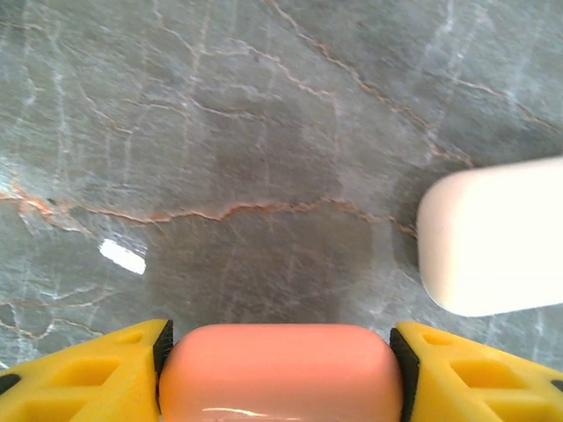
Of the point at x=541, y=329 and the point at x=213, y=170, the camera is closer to the point at x=213, y=170.
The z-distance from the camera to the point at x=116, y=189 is 103 millimetres.
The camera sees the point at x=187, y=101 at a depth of 100 millimetres.
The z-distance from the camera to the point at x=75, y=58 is 95 millimetres.
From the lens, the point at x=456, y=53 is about 102 millimetres away.
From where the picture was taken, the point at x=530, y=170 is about 96 millimetres away.
